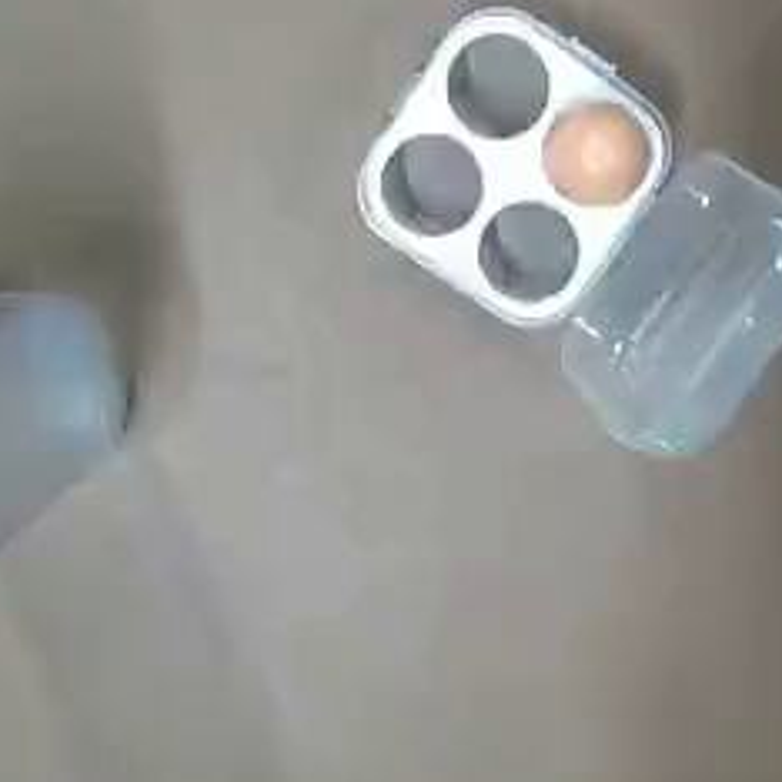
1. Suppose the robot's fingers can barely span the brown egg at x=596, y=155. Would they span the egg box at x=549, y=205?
No
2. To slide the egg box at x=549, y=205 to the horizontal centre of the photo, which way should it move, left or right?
Left
